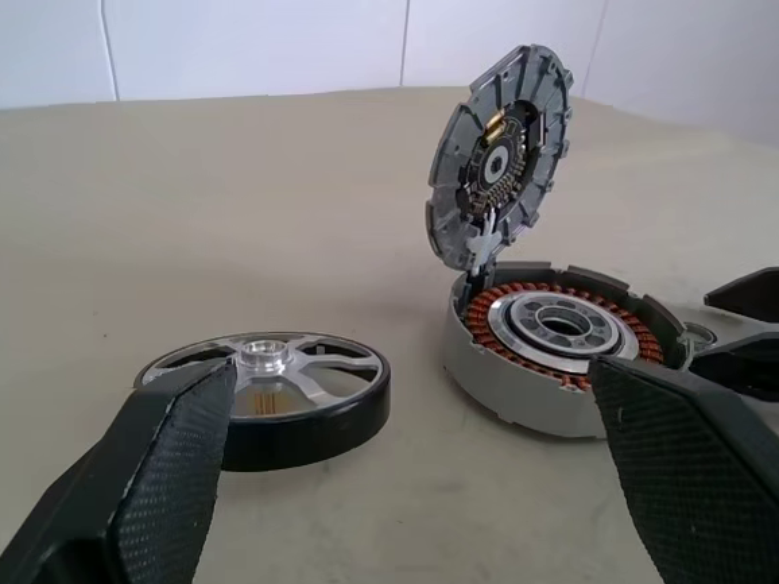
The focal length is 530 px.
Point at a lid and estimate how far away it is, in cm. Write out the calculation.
Pixel: (503, 144)
Edge pixels: (451, 267), (545, 48)
Apparent size = √((545 − 451)² + (267 − 48)²) = 238 px
Real size ≈ 8.4 cm
Distance from the camera = focal length × real size ÷ apparent size = 530 × 8.4 ÷ 238 = 18.7 cm
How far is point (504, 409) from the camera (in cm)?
18.3
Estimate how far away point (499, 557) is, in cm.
14.5
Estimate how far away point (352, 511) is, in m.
0.15
